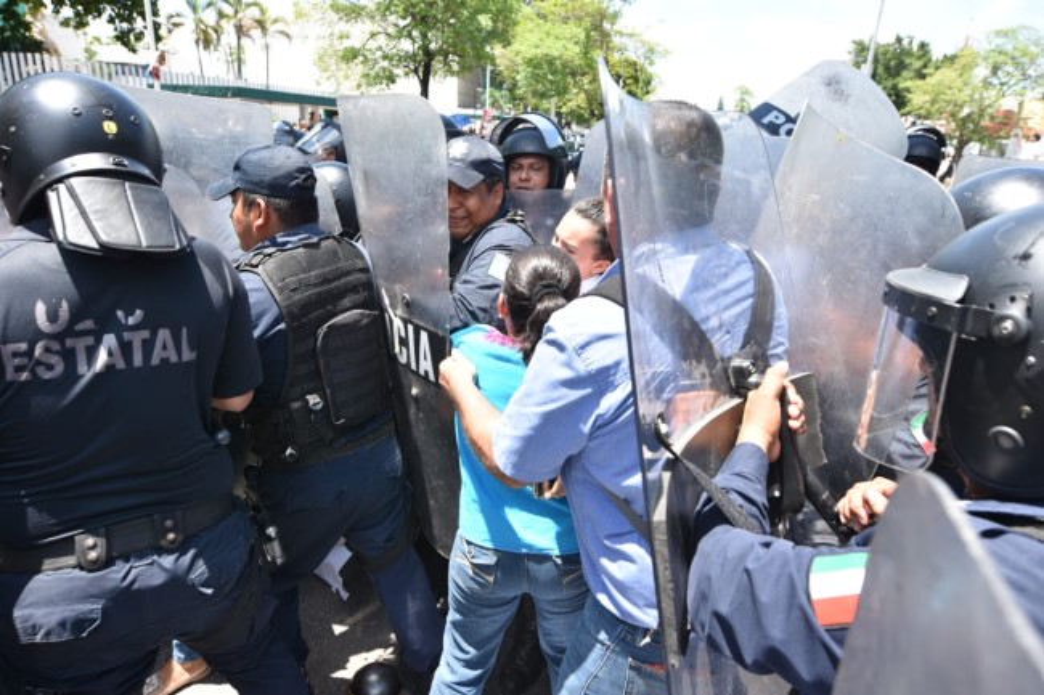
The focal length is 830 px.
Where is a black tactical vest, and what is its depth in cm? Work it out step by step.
Location: (322, 352)
Endpoints: (317, 461), (326, 236)
Span in pixels = √((326 − 317)² + (461 − 236)²) = 225 px
Actual span ≈ 49.5 cm
Depth = focal length × actual span ÷ span in pixels = 830 × 49.5 ÷ 225 = 182.6 cm
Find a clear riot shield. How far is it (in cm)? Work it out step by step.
Location: (411, 281)
Endpoints: (389, 95), (444, 554)
Span in pixels = √((444 − 389)² + (554 − 95)²) = 462 px
Actual span ≈ 101.9 cm
Depth = focal length × actual span ÷ span in pixels = 830 × 101.9 ÷ 462 = 183.1 cm
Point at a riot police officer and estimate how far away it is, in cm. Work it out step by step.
Location: (323, 402)
Endpoints: (265, 146), (415, 681)
Span in pixels = √((415 − 265)² + (681 − 146)²) = 556 px
Actual span ≈ 125.3 cm
Depth = focal length × actual span ÷ span in pixels = 830 × 125.3 ÷ 556 = 187.0 cm
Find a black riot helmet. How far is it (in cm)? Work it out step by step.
Location: (534, 142)
Endpoints: (500, 122), (569, 164)
Span in pixels = √((569 − 500)² + (164 − 122)²) = 81 px
Actual span ≈ 29.0 cm
Depth = focal length × actual span ÷ span in pixels = 830 × 29.0 ÷ 81 = 297.2 cm
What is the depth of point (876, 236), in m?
1.431
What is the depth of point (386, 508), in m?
1.982
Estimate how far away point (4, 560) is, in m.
1.370
